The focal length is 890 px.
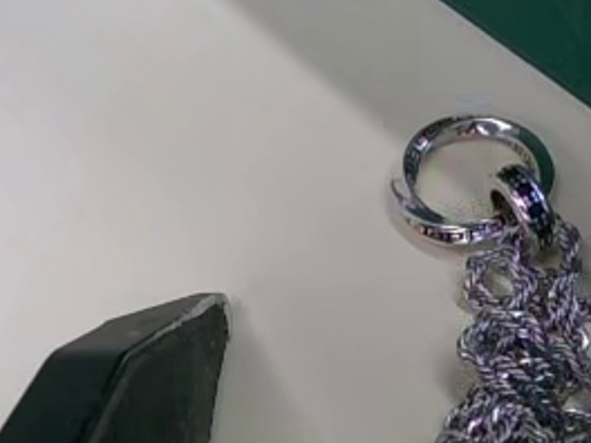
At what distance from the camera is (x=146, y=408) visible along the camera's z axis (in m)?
0.078

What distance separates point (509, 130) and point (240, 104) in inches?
1.53

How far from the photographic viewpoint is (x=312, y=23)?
132 millimetres

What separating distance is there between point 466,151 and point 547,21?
0.064 ft

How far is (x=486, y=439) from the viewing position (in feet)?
0.301

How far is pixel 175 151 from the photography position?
0.127 metres

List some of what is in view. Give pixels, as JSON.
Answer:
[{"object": "silver chain", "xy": [580, 406]}]

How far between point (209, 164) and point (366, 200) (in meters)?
0.023

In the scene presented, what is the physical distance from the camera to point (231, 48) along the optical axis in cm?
13.3

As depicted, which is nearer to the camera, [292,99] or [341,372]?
[341,372]

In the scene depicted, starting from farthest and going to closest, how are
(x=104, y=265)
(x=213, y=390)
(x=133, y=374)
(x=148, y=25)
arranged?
(x=148, y=25) > (x=104, y=265) > (x=213, y=390) > (x=133, y=374)

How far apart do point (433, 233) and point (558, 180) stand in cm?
1.8

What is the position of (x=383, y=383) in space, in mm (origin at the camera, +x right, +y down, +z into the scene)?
(11, 19, 104)

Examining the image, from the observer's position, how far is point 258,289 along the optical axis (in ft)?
0.373

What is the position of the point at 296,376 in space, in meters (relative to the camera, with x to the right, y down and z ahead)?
(0.000, 0.019, 0.107)

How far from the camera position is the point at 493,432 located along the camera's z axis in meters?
0.091

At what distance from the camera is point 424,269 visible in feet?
0.360

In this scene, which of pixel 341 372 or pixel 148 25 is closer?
pixel 341 372
